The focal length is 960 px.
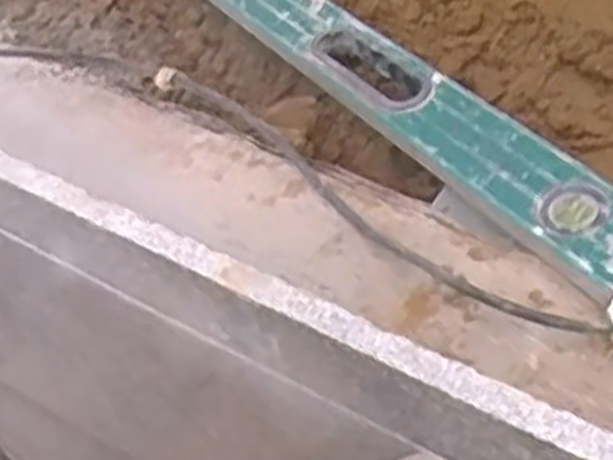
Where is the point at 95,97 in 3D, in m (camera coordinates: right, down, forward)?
(-0.166, -0.105, 0.753)

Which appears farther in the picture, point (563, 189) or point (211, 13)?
point (211, 13)

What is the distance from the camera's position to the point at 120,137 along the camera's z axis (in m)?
0.719

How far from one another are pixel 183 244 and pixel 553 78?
45.2cm

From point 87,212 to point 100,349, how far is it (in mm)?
144

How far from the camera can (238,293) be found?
1.526ft

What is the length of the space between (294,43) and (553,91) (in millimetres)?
224

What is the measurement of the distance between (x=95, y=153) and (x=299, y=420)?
0.989ft

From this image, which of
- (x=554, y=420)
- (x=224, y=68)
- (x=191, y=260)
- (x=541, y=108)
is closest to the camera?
(x=554, y=420)

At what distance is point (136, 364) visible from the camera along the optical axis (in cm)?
60.8

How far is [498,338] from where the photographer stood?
0.558 meters

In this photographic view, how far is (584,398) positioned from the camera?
525 mm

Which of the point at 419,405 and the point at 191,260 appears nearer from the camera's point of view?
the point at 419,405

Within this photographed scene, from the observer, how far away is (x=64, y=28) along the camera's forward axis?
852 mm

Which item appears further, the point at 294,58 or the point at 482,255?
the point at 294,58

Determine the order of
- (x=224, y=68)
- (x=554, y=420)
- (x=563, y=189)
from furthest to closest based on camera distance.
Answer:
(x=224, y=68), (x=563, y=189), (x=554, y=420)

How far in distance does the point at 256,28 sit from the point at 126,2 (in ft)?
0.494

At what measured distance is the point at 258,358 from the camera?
1.620 feet

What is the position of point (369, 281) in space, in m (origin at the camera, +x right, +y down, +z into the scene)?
(0.039, 0.032, 0.595)

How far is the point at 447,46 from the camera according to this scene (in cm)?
83.1

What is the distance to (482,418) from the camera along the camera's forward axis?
0.411 metres

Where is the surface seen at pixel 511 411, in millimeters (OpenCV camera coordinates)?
(84, 74, 402)

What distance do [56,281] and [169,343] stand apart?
0.315ft
